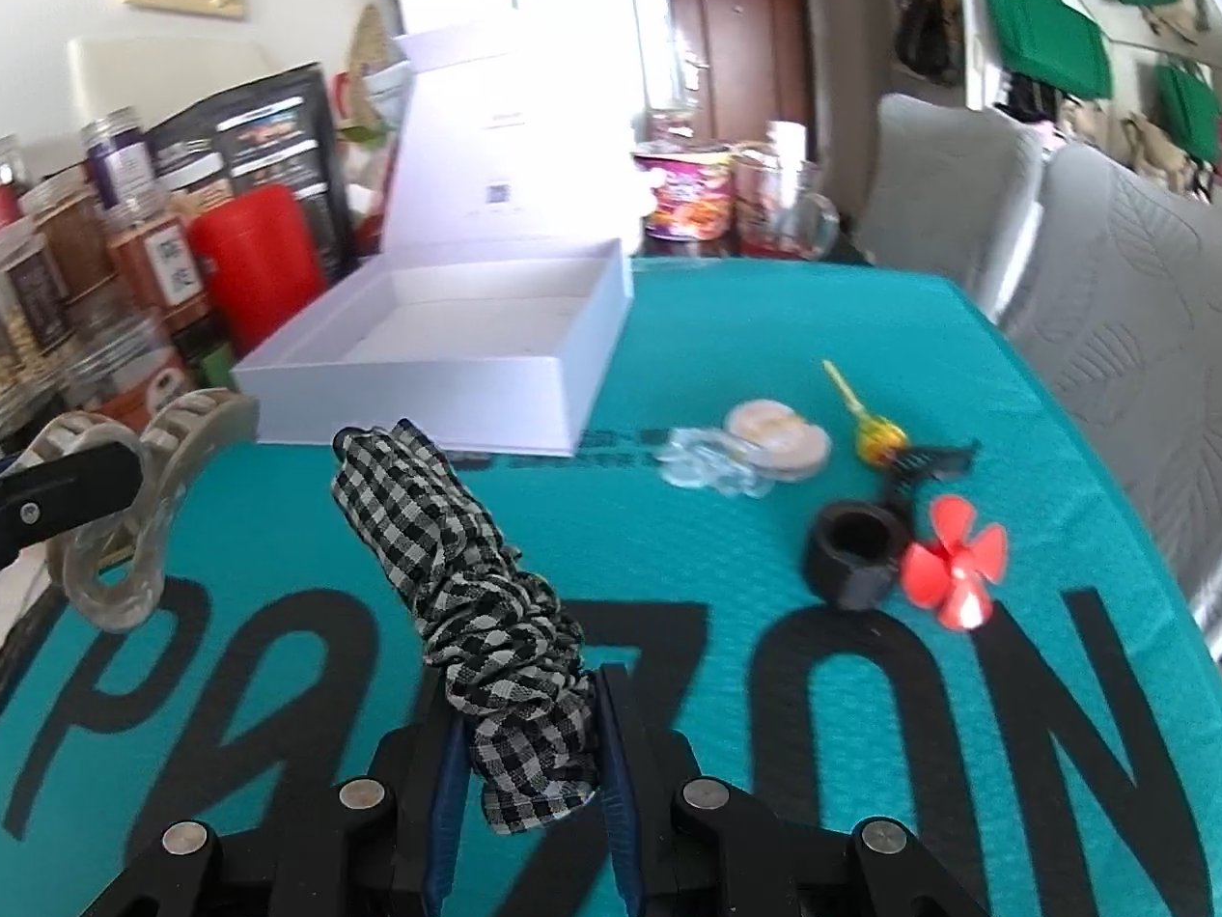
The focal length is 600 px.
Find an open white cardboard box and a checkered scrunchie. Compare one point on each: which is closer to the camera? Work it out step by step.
Open white cardboard box: pixel (441, 367), depth ≈ 29.5 cm
Checkered scrunchie: pixel (480, 608), depth ≈ 10.7 cm
Compare the depths: 10.7 < 29.5
Closer: checkered scrunchie
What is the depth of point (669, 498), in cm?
27.5
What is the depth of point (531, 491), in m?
0.293
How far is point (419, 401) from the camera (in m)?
0.314
